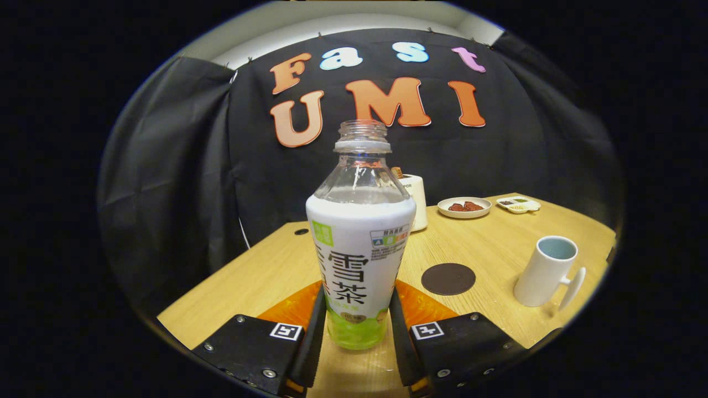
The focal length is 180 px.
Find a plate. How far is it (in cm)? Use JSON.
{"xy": [464, 207], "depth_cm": 51.1}
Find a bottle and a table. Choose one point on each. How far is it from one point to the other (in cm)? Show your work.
Bottle: pixel (360, 243), depth ≈ 7.9 cm
Table: pixel (265, 276), depth ≈ 30.7 cm
Difference in the image plane ≈ 23.7 cm
Depth difference = 30.7 − 7.9 = 22.8 cm
Distance = √(difference in the image plane² + depth difference²) = √(23.7² + 22.8²) = 32.9 cm
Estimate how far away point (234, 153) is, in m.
0.759
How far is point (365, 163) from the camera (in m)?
0.087
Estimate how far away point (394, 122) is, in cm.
65.2
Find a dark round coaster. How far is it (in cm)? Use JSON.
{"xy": [448, 278], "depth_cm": 23.7}
